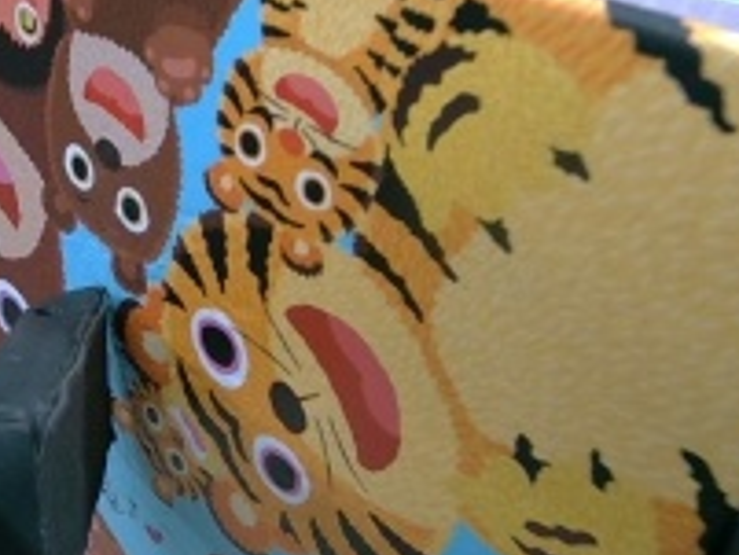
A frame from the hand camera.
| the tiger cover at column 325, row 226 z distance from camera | 71 millimeters |
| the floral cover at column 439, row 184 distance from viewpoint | floral cover not found |
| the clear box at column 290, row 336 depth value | not in the image |
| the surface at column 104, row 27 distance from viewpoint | 78 millimeters |
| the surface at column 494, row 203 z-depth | 62 millimeters |
